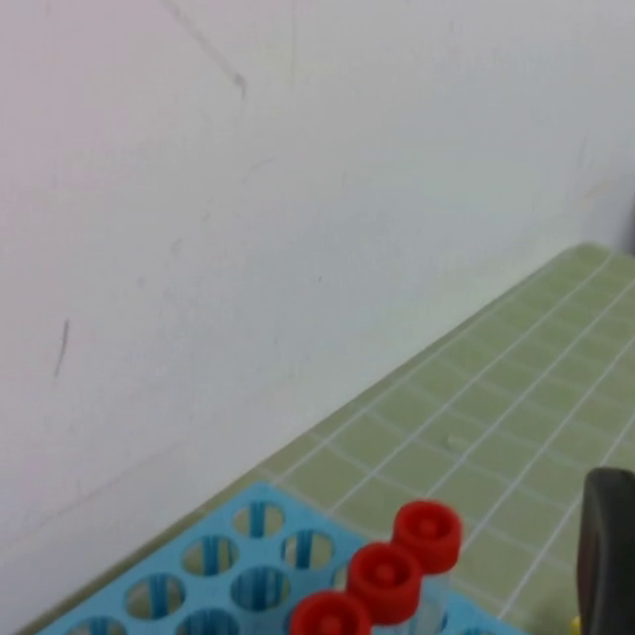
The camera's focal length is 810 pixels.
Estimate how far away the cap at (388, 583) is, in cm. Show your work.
Actual size ~ 2.7 cm
Edge pixels: (347, 580), (420, 587)
Size in pixels = sqrt((420 - 347)**2 + (587 - 580)**2) = 73 px
Distance from the camera = focal length * actual size / size in pixels = 810 * 2.7 / 73 = 30.0 cm
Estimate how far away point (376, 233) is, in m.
0.528
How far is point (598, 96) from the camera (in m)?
0.765
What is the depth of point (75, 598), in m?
0.412
